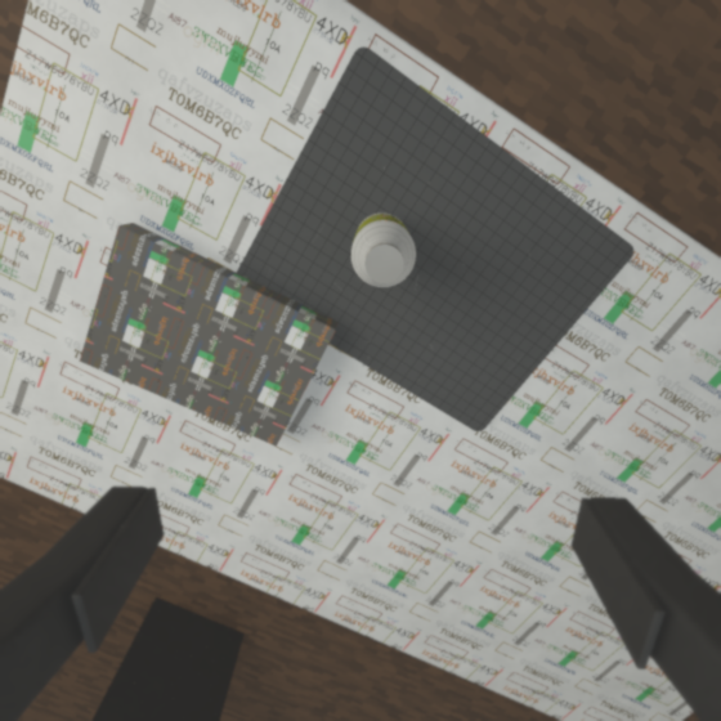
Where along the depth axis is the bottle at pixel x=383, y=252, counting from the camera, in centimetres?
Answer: approximately 35.7 centimetres
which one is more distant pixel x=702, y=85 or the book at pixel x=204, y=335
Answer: pixel x=702, y=85
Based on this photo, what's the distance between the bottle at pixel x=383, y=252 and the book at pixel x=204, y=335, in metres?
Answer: approximately 0.245 metres
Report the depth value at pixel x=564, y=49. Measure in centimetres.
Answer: approximately 122.1 centimetres
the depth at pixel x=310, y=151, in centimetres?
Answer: approximately 46.2 centimetres
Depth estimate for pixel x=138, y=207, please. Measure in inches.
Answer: approximately 19.2 inches
